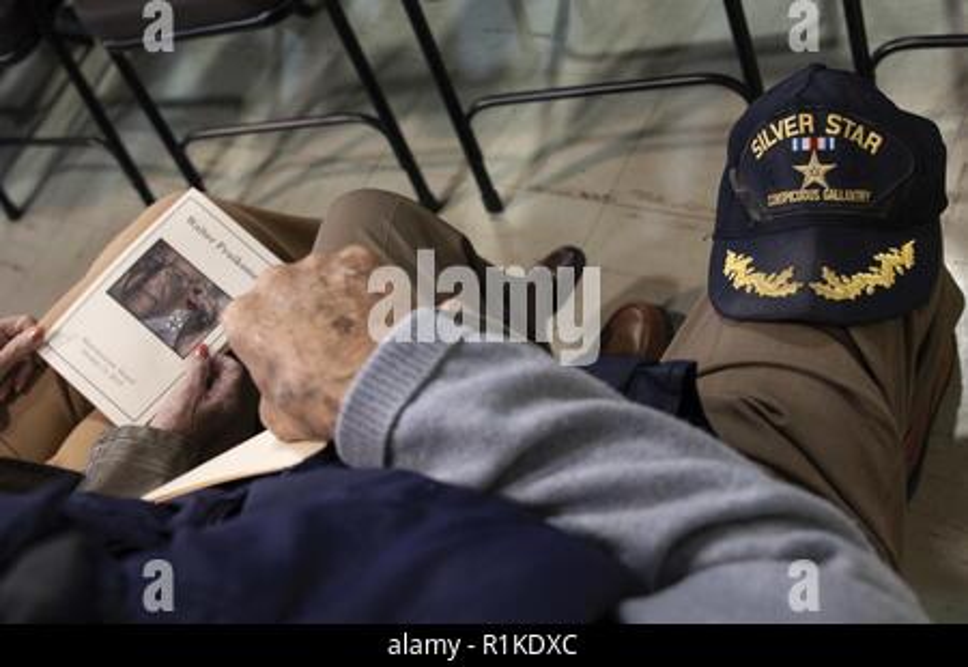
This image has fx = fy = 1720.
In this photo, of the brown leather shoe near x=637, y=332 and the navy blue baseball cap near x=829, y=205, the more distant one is the brown leather shoe.
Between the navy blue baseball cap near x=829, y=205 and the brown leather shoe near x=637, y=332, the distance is 0.38 m.
